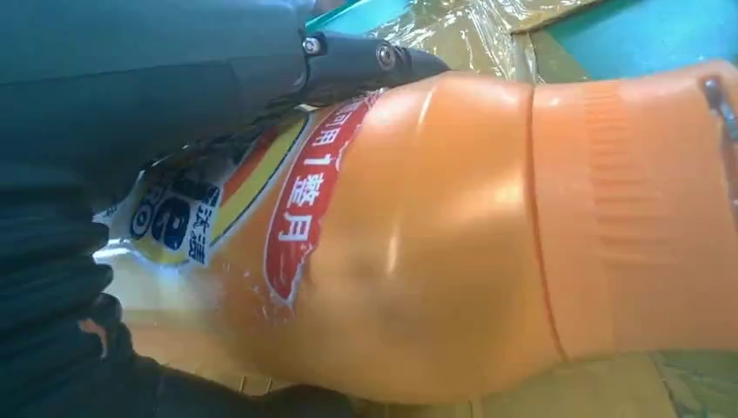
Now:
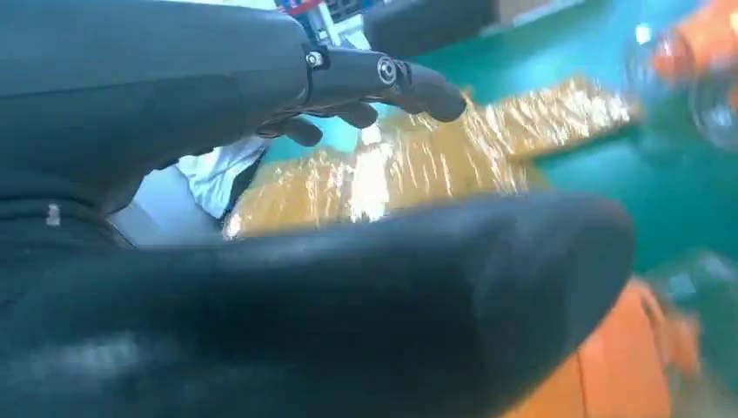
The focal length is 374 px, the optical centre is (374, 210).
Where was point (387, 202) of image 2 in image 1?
hidden
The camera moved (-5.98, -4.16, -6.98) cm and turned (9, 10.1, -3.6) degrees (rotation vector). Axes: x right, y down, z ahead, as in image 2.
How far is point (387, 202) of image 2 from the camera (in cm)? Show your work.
In image 1: hidden, so can't triangulate
Depth by eye ≈ 35.3 cm
